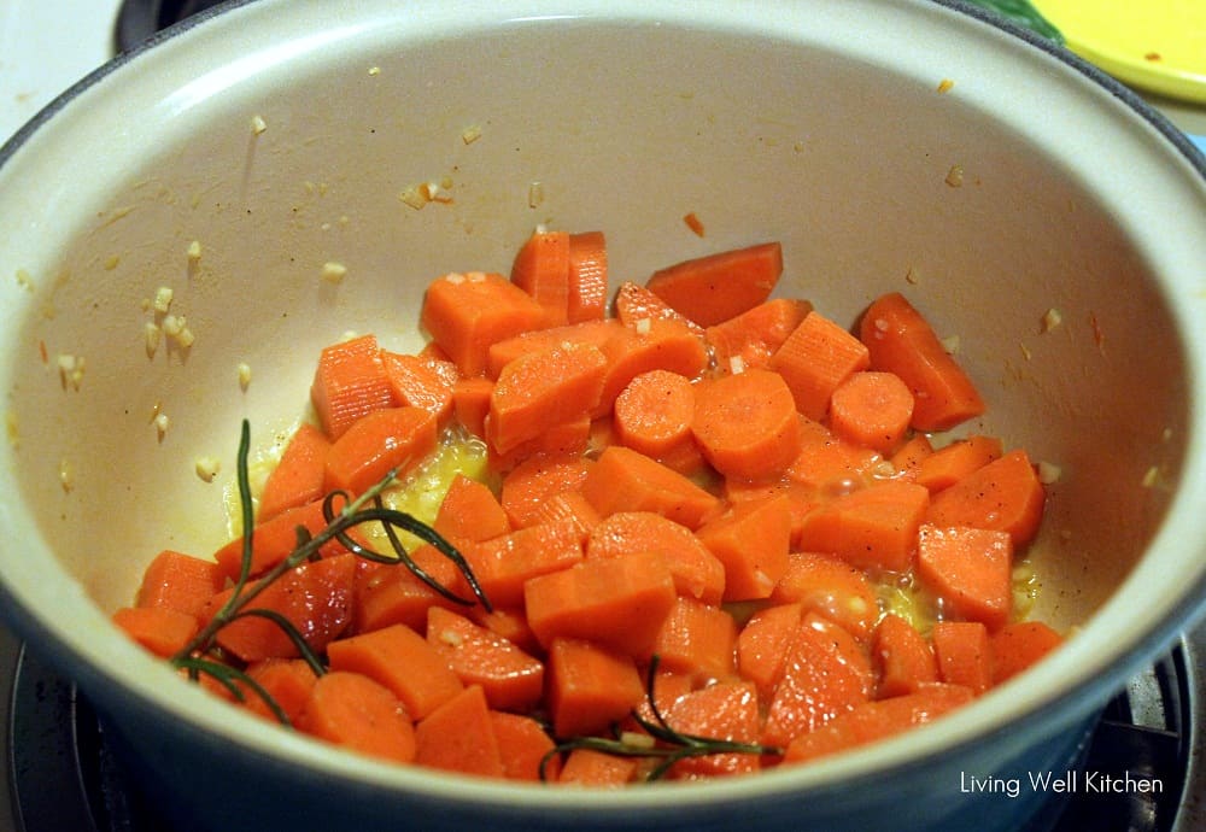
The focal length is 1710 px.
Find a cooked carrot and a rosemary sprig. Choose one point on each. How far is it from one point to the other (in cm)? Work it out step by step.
Cooked carrot: at (878, 722), depth ~ 30.9 cm
Rosemary sprig: at (303, 555), depth ~ 31.4 cm
Difference in the image plane ~ 10.9 cm
Depth difference = 31.4 - 30.9 = 0.5 cm
Distance = sqrt(difference in the image plane**2 + depth difference**2) = sqrt(10.9**2 + 0.5**2) = 10.9 cm
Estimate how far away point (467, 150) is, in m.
0.409
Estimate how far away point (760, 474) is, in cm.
39.7
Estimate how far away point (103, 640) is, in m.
0.267
